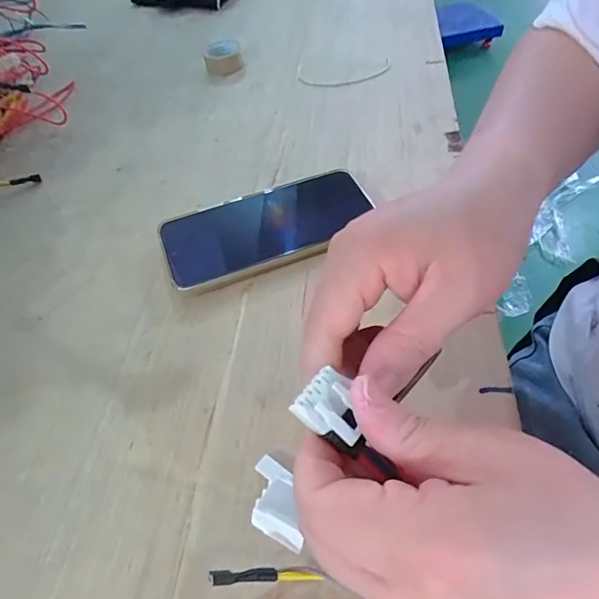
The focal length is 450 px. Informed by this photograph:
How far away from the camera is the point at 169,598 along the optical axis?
20.9 centimetres

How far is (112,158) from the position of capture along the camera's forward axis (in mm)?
443

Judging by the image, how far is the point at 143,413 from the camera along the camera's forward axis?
27.1 centimetres

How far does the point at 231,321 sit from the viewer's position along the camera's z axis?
1.002 feet

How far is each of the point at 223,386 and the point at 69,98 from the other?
1.459 ft

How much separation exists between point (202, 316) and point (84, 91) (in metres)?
0.386

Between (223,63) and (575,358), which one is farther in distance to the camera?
(223,63)

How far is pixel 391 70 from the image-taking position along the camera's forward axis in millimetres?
502

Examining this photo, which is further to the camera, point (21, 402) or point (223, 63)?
point (223, 63)

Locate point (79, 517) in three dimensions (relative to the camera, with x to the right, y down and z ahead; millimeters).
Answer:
(-115, 115, 238)

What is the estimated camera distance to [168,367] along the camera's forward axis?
290 mm

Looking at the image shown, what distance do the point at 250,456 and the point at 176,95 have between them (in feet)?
1.392

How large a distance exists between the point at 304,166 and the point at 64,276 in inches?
8.41

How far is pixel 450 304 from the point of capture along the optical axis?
0.167 metres

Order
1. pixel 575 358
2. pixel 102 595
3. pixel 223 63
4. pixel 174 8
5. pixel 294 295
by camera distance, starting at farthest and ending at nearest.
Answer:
pixel 174 8, pixel 223 63, pixel 575 358, pixel 294 295, pixel 102 595

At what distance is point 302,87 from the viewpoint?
0.491 metres

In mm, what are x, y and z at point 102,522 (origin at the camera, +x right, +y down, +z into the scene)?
(-102, 116, 235)

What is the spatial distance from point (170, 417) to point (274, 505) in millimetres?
106

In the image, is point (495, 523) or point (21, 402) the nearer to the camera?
point (495, 523)

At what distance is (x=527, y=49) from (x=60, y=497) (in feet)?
1.259

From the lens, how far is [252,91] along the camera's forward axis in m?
0.489

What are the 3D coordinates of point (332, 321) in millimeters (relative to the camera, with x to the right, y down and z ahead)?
(13, 9, 172)

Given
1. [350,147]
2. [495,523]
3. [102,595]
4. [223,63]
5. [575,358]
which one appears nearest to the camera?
[495,523]
